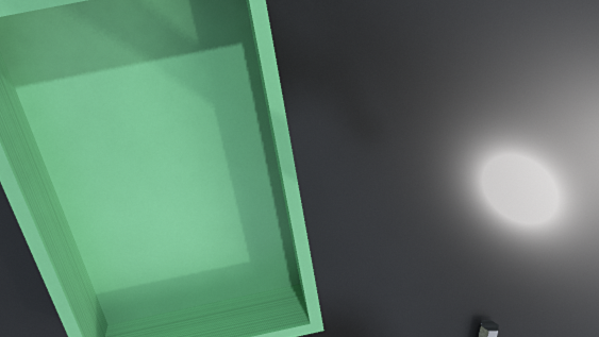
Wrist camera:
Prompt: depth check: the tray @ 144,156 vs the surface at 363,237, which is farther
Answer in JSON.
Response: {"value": "surface at 363,237"}

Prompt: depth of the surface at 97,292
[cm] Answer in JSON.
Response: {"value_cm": 18}

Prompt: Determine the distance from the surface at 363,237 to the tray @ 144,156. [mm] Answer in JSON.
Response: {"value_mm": 77}

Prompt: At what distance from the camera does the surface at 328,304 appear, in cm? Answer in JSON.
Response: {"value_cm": 20}

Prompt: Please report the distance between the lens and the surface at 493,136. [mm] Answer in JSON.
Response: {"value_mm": 179}

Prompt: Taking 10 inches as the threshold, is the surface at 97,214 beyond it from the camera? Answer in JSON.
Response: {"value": false}

